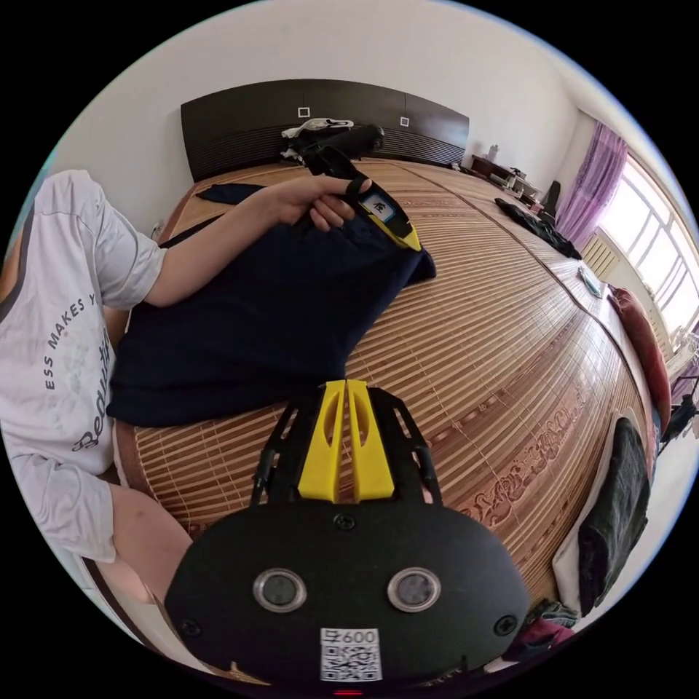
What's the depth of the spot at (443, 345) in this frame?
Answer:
29.5 centimeters
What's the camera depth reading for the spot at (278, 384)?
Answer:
24.9 centimeters
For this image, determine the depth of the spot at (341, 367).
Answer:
25.6 centimeters
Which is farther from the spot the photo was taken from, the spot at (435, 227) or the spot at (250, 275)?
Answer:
the spot at (435, 227)
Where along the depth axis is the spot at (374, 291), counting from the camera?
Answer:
32.5 centimeters
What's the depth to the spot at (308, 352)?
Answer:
26.4 centimeters
